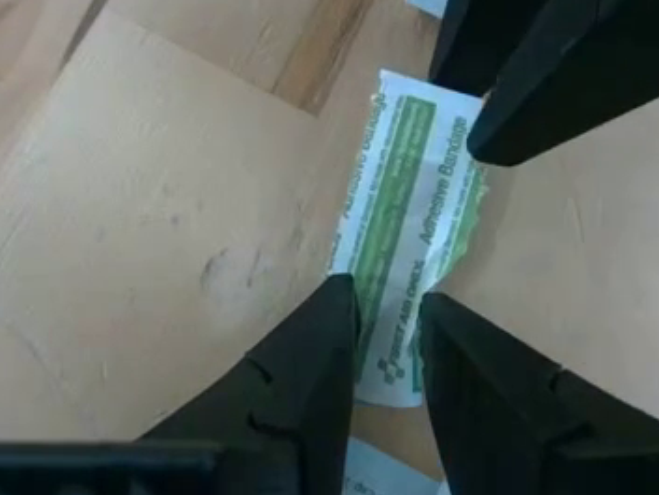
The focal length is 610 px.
TCP move to the green-and-white strip packet at (415, 193) (L/R, U/D, F/B):
0.6cm right, then 2.2cm up, then 0.5cm forward.
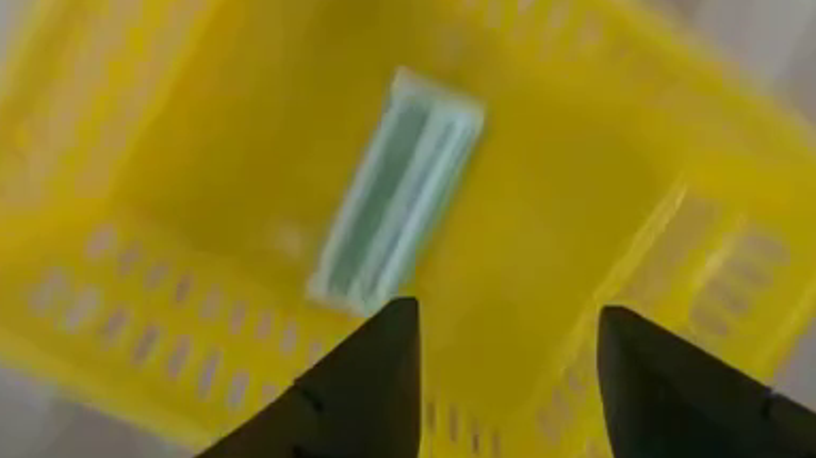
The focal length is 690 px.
TCP move to the green-and-white strip packet at (429, 131) (L/R, U/D, F/B):
1.7cm left, then 1.6cm up, then 7.2cm forward.
